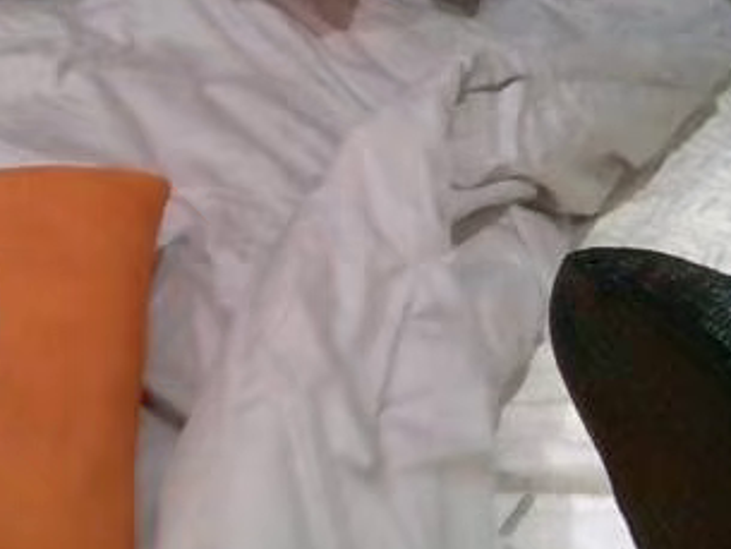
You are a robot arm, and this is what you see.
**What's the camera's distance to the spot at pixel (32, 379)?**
418 millimeters

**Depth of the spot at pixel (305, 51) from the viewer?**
971 millimeters

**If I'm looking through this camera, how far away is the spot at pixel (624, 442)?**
97 millimeters

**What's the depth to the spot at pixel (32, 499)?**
357 millimeters

